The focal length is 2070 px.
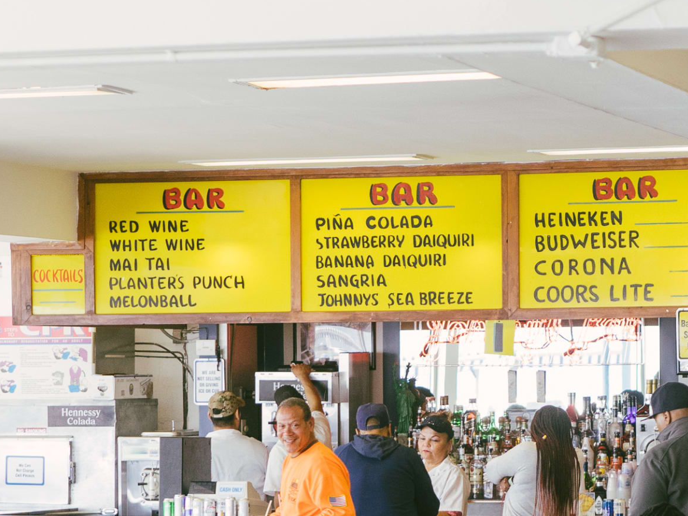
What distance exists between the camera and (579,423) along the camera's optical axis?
1195 centimetres

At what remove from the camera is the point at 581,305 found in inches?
409

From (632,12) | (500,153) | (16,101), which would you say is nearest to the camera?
(632,12)

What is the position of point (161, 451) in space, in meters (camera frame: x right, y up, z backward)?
(-1.01, -1.07, -11.46)

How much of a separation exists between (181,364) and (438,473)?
2.58 metres

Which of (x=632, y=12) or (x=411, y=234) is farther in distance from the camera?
(x=411, y=234)

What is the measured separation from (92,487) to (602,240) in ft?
10.8

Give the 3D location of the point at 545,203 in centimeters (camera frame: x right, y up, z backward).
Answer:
(102, 27, -1047)

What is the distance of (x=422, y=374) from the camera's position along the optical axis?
40.5 feet

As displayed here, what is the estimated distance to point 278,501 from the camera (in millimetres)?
9397

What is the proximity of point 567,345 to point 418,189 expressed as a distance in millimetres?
2000

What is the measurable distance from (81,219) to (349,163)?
1607 mm

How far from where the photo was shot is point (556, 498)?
9.57 meters

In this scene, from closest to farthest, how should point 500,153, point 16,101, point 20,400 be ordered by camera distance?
point 16,101
point 500,153
point 20,400

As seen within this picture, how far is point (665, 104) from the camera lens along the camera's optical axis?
604 centimetres

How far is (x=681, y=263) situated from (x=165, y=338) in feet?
11.9

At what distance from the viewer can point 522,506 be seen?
9687 millimetres

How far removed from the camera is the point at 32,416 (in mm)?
11860

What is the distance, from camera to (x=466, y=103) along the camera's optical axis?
812 centimetres

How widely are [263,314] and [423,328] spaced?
5.43 ft

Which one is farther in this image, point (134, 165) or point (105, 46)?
point (134, 165)

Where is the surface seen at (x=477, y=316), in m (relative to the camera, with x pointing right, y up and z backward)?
(0.68, -0.30, -10.58)
